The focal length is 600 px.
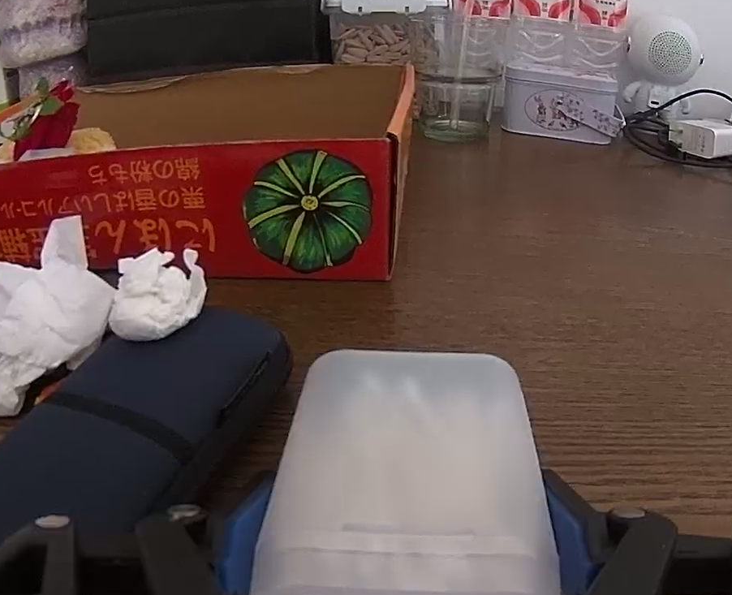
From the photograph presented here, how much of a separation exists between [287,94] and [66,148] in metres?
0.194

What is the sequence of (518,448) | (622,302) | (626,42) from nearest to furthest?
(518,448)
(622,302)
(626,42)

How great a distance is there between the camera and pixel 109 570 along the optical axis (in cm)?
8.3

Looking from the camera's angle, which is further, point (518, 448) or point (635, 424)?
point (635, 424)

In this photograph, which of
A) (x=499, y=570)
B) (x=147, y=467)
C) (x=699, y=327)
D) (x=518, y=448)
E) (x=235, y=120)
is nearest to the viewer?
(x=499, y=570)

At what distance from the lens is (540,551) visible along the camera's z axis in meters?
0.094

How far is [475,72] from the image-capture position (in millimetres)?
514

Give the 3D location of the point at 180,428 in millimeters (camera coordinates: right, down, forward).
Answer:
(-54, 37, 165)

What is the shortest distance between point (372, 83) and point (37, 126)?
25.2 centimetres

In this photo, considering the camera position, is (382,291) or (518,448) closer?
(518,448)

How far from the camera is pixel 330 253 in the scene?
28.3 cm

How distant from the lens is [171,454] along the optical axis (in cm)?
15.7

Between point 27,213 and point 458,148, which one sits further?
point 458,148

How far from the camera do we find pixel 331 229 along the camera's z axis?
276 mm

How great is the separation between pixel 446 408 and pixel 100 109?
0.473 meters

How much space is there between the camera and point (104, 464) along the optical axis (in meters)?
0.151

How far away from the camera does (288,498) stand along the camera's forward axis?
0.352ft

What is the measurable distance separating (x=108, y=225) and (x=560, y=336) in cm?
22.2

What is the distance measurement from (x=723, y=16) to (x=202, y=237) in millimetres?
631

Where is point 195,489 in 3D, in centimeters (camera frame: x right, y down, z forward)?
(-4.9, 5.4, 16.1)

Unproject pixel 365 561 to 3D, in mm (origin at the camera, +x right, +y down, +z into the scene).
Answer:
(-1, 43, 93)

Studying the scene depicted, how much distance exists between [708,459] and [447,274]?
0.156 metres

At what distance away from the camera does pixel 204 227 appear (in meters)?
0.280
